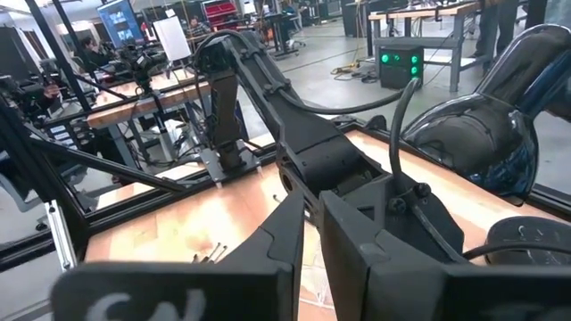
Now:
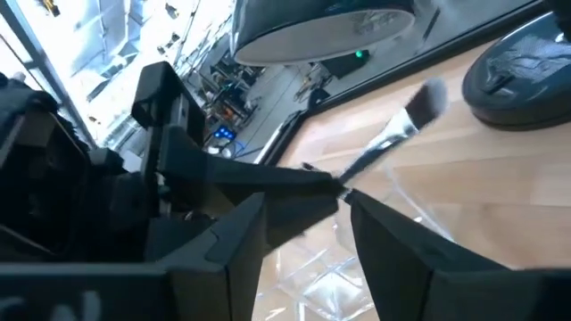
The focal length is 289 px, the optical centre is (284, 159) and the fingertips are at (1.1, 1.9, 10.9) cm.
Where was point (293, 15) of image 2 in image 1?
[461, 158]
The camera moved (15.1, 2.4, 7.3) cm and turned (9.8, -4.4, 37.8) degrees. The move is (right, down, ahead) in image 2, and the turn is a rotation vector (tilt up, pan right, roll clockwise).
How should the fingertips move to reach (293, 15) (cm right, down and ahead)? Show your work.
In image 1: (461, 158)
Lens distortion: small
With the camera's turn undone = (461, 158) rotated by (-9.8, 4.4, -37.8) degrees = (464, 86)
Shift in x = 464 - 293 = 171 px
Pixels from centre = 464 - 284 = 180 px
Depth = (focal length * move right - pixels from centre * move ahead) / shift = (289 * 15.1 - 180 * 7.3) / 171 = (4363.9 - 1314) / 171 = 3049.9 / 171 = 17.8 cm
Right of the camera = (x - centre x) * depth / focal length = (293 - 284) * 17.8 / 289 = 0.6 cm
Down from the camera = (y - centre y) * depth / focal length = (15 - 159) * 17.8 / 289 = -8.9 cm
From the fingertips = (right, down, depth) - fingertips = (0.6, -8.9, 17.8) - (1.1, 1.9, 10.9) = (-0.5, -10.8, 6.9) cm
If I closed now, would that point be between the fingertips? no
